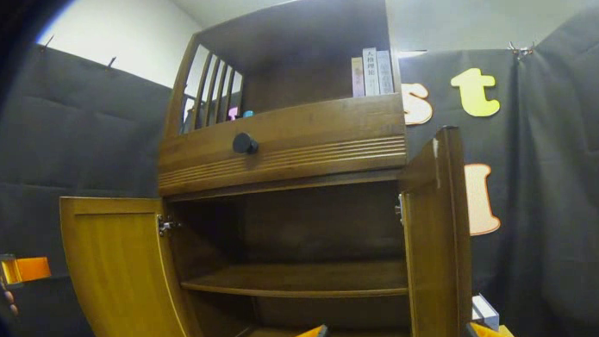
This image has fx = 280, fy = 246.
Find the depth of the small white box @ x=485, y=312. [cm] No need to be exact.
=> Approximately 39 cm.
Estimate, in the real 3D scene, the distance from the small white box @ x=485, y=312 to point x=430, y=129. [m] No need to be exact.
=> Approximately 0.84 m.
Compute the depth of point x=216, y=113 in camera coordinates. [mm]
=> Approximately 791 mm.
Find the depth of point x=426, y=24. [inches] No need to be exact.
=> Approximately 45 in.
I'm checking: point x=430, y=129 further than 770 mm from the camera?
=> Yes.
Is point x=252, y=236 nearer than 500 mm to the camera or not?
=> No.
